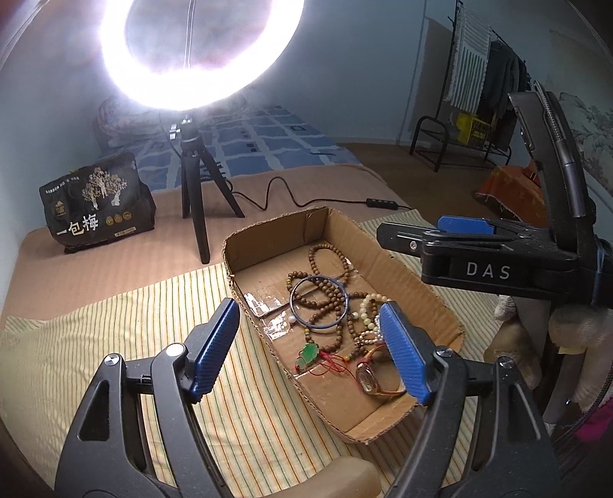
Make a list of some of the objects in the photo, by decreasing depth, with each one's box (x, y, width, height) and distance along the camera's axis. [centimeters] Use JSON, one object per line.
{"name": "blue bed sheet", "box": [113, 106, 247, 86], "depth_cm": 79.1}
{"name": "cardboard box", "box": [223, 208, 238, 235], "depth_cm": 31.9}
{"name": "green jade pendant", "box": [299, 343, 21, 22], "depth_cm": 23.1}

